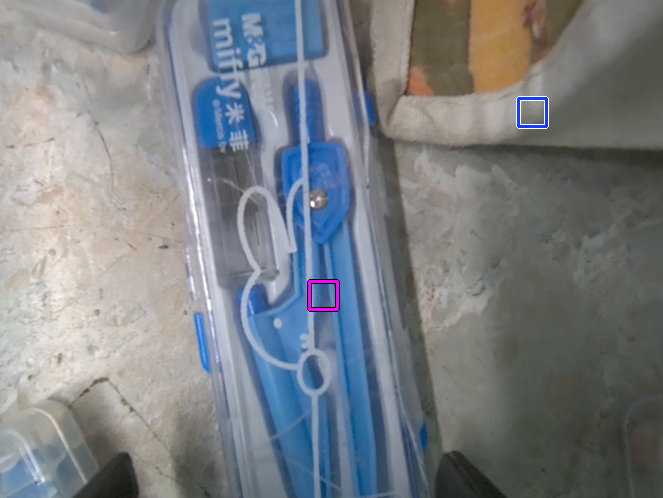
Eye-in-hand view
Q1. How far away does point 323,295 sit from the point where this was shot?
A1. 9.9cm

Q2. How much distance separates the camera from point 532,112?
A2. 10.1cm

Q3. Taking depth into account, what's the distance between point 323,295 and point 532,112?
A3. 6.6cm

